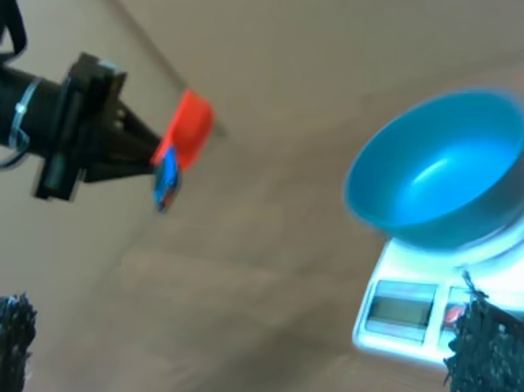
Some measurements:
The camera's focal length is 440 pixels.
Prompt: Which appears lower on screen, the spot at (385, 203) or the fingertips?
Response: The fingertips are lower in the image.

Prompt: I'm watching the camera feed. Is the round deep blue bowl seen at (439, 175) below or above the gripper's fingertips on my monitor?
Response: The round deep blue bowl seen at (439, 175) appears above the gripper's fingertips in the shot.

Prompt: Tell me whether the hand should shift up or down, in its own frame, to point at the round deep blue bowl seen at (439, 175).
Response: It's down in the gripper's frame.

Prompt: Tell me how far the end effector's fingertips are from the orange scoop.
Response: It measures 233 mm.

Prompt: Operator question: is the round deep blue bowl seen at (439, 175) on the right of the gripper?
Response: yes

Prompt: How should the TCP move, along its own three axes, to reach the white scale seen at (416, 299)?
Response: Move 146 mm to the right, 199 mm down and 229 mm forward.

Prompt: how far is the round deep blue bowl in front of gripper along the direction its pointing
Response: Approximately 334 mm.

